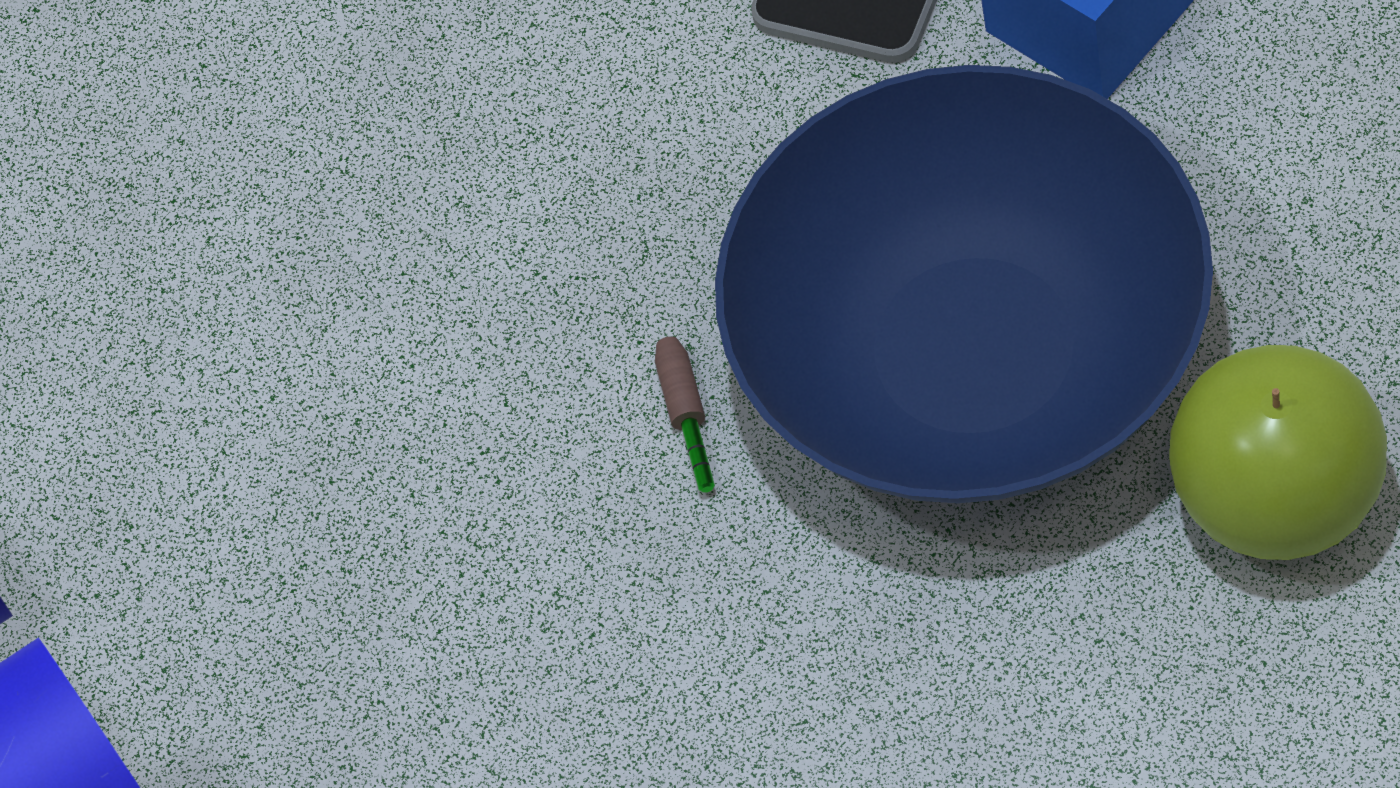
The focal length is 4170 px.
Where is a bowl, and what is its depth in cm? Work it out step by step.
Position in the image: (964, 283)
Edges: (715, 284), (1211, 284)
Apparent size = 1211 - 715 = 496 px
Actual size ≈ 17.9 cm
Depth = focal length · actual size / apparent size = 4170 · 17.9 / 496 = 150.5 cm
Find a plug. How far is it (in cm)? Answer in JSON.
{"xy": [684, 404], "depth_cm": 154.3}
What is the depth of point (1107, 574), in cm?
150.1
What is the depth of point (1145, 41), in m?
1.59
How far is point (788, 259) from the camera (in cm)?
155.0
